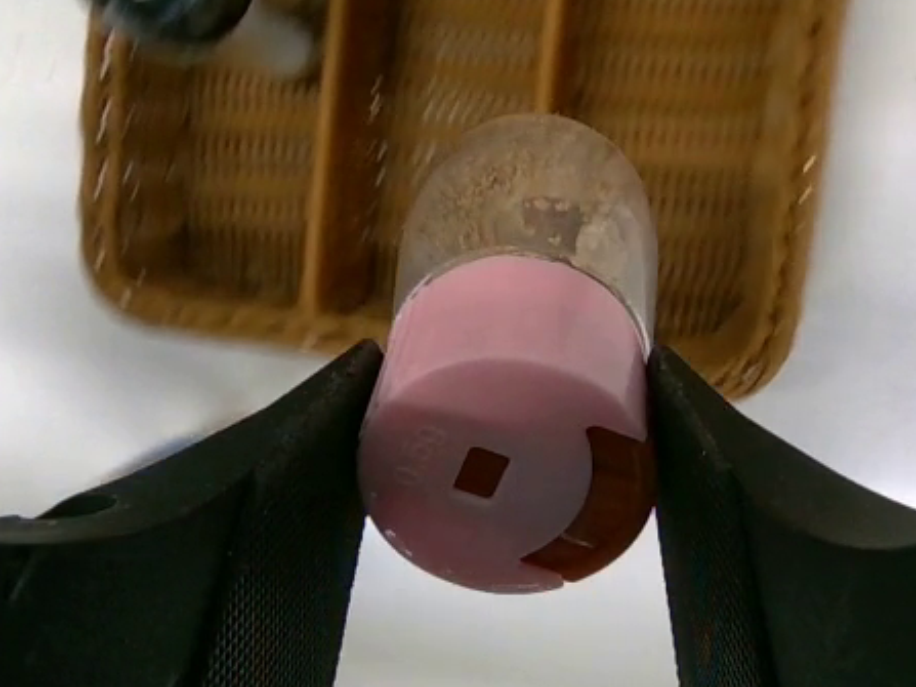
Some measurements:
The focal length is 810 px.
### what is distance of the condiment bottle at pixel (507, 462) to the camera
12.1 cm.

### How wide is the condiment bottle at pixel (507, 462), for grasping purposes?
4.2 cm.

